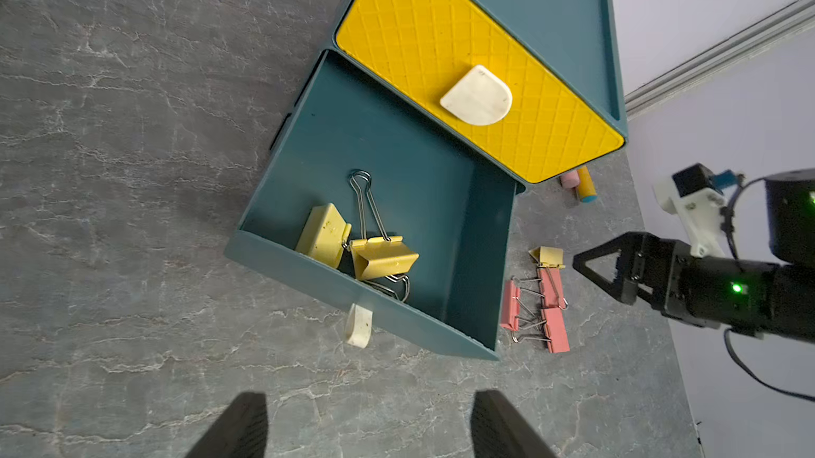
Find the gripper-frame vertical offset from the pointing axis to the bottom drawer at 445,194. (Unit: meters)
Down: 0.048 meters

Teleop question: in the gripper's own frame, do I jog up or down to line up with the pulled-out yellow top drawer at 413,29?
Up

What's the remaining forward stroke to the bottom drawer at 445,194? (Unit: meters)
0.234 meters

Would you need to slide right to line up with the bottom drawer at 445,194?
Yes

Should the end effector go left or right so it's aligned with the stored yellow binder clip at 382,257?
Right

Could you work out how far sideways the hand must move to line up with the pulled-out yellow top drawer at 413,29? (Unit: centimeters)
Right: 2.8 centimeters

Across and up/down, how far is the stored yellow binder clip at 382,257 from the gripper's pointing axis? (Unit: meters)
Right: 0.014 meters, down: 0.062 meters

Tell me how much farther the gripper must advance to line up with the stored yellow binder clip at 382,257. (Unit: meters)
0.158 meters

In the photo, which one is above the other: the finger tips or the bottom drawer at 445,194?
The bottom drawer at 445,194

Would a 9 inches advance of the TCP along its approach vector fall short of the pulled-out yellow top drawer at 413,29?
No

